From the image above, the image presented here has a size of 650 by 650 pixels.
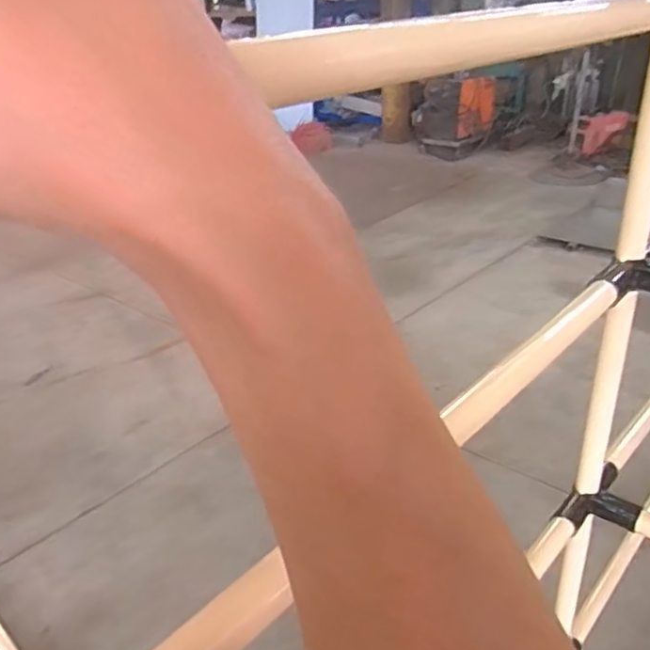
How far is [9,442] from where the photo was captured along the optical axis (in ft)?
5.890

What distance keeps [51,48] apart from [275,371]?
0.063m

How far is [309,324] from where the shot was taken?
0.113 meters

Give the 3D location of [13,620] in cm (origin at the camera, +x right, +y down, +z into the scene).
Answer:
(-66.1, 62.8, 129.6)

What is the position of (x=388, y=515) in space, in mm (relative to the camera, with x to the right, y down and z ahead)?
(12, 35, 116)

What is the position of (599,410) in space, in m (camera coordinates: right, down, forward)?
(0.304, 0.095, 0.702)

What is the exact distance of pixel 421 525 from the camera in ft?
0.387

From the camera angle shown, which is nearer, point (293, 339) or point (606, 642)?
point (293, 339)

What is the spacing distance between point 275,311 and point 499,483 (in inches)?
67.18

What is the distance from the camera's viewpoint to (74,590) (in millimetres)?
1348

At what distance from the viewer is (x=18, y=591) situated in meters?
1.357

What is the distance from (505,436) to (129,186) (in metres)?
1.766

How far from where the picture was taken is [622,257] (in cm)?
61.4

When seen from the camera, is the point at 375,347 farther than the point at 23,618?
No

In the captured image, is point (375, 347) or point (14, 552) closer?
point (375, 347)

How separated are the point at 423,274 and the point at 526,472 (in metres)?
1.084

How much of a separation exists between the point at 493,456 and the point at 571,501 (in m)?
1.047

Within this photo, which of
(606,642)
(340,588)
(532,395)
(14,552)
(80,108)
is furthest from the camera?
(532,395)

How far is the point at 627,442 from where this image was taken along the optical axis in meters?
0.856

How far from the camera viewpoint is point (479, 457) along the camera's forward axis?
174.2cm

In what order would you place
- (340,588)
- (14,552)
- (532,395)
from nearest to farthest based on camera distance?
(340,588) < (14,552) < (532,395)

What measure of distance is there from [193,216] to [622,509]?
0.796 metres

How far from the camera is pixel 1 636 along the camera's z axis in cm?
126.1
